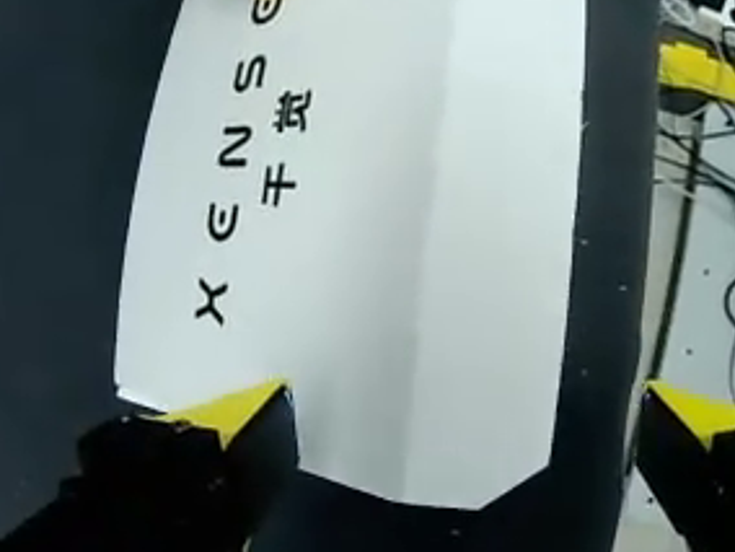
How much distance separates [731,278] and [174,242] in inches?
36.83

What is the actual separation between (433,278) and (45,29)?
298mm

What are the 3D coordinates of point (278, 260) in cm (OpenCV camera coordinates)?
(-2.8, -0.4, 16.8)

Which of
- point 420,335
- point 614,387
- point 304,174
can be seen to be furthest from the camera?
point 614,387

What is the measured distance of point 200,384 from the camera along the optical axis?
0.604ft

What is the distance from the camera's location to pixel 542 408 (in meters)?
0.15

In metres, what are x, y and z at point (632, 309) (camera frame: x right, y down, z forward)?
(0.114, 0.017, 0.218)

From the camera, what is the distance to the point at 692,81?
87.1 centimetres

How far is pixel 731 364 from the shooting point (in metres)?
0.80

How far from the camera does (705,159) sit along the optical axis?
32.92 inches

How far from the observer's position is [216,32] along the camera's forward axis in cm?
20.1

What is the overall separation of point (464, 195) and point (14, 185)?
27.3cm

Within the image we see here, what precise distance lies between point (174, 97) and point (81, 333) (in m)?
0.14

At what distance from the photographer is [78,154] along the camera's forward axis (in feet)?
0.87

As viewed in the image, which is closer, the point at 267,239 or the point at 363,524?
the point at 267,239

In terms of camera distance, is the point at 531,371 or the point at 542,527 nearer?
the point at 531,371

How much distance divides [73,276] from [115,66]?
0.11 meters

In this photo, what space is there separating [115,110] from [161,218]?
0.10m

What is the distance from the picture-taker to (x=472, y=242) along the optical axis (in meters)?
0.14

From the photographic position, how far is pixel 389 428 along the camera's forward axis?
0.466ft

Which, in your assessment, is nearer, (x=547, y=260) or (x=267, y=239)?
(x=547, y=260)

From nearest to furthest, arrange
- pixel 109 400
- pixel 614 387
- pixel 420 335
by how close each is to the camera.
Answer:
1. pixel 420 335
2. pixel 614 387
3. pixel 109 400

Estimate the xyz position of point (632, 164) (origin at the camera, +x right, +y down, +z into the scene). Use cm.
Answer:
(11.7, -4.8, 21.9)
